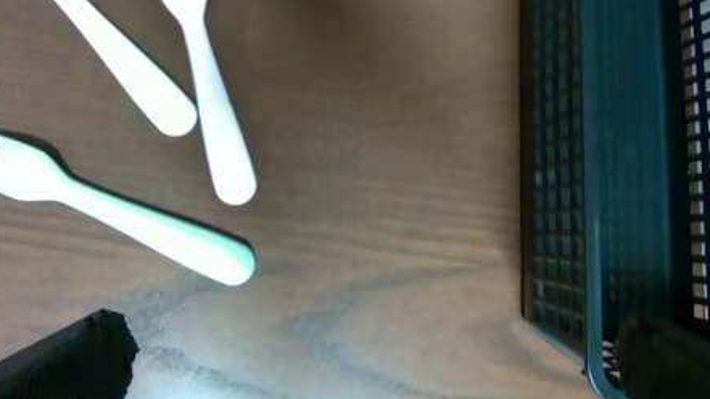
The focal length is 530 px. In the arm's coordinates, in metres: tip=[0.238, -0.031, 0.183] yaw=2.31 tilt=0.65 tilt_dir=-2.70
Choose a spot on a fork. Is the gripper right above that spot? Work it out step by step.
Fork: pixel (8, 164)
Going straight down, the gripper lands at: (288, 275)
Offset right in the image: about -0.138 m
Offset up in the image: about 0.053 m
Image right, in the arm's axes = (cos(yaw), sin(yaw)) = (cos(2.31), sin(2.31)) = (-0.674, 0.739)
Image up, in the arm's axes = (-sin(yaw), cos(yaw)) = (-0.739, -0.674)
Move = offset right * image right + offset up * image up = -0.138 * (-0.674, 0.739) + 0.053 * (-0.739, -0.674) = (0.054, -0.138) m
Target = tip + move = (0.238, -0.031) + (0.054, -0.138) = (0.292, -0.169) m
Distance to move = sqrt(0.054^2 + (-0.138)^2) = 0.148 m
Lined up (within 0.02 m)? 0.148 >= 0.02, so no
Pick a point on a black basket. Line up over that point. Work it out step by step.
Black basket: pixel (672, 227)
Going straight down, the gripper lands at: (288, 275)
Offset right in the image: about 0.236 m
Offset up in the image: about 0.030 m
Image right, in the arm's axes = (cos(yaw), sin(yaw)) = (cos(2.31), sin(2.31)) = (-0.674, 0.739)
Image up, in the arm's axes = (-sin(yaw), cos(yaw)) = (-0.739, -0.674)
Move = offset right * image right + offset up * image up = 0.236 * (-0.674, 0.739) + 0.030 * (-0.739, -0.674) = (-0.181, 0.154) m
Target = tip + move = (0.238, -0.031) + (-0.181, 0.154) = (0.057, 0.123) m
Distance to move = sqrt((-0.181)^2 + 0.154^2) = 0.238 m
Lined up already (within 0.02 m)? 0.238 >= 0.02, so no
